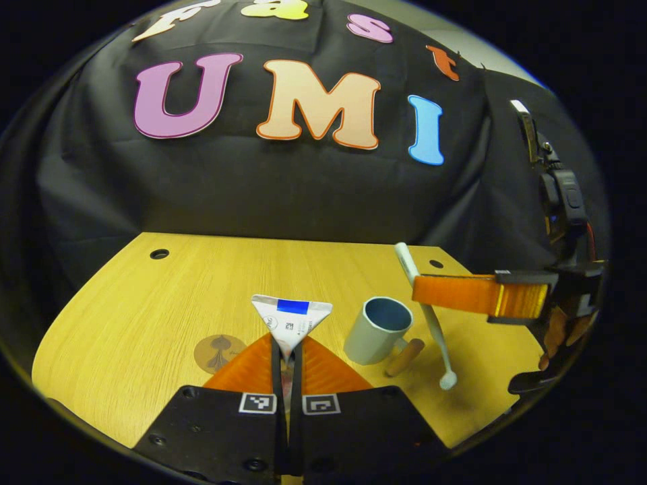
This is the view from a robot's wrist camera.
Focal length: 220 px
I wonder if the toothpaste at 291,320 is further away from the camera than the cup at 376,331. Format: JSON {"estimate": false}
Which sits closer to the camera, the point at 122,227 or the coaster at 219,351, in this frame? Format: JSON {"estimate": "coaster at 219,351"}
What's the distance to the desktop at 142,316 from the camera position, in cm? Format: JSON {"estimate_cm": 25.8}
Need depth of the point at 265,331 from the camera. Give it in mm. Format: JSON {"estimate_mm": 320}
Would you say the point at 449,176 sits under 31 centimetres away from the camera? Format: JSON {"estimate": false}
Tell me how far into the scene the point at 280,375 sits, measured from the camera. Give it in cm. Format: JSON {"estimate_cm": 8.4}
